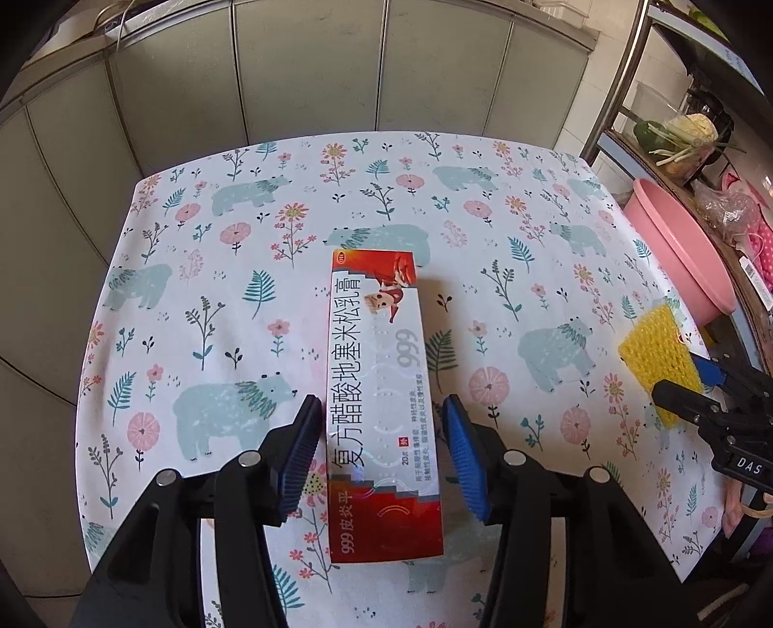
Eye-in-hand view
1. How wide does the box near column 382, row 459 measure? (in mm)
~39 mm.
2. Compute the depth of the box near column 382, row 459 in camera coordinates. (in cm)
~9.7 cm.
